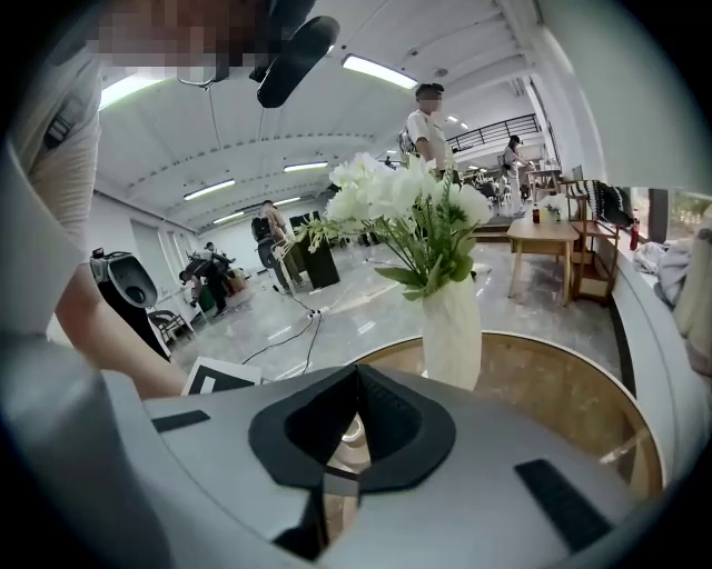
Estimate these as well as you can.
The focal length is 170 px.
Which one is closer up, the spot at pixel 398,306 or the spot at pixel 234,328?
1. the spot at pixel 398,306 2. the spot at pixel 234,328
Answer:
1
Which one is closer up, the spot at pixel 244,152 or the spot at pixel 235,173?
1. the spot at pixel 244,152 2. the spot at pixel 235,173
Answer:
1
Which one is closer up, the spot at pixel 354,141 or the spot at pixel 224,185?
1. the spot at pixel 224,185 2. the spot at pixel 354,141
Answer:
1
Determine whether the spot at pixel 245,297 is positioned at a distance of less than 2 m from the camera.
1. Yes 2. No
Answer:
2
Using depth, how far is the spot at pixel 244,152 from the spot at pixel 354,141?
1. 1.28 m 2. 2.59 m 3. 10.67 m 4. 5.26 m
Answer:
2
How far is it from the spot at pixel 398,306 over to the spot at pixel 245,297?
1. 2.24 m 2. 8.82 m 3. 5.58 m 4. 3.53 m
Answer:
4
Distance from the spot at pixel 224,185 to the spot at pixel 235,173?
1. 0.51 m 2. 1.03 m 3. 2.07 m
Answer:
1
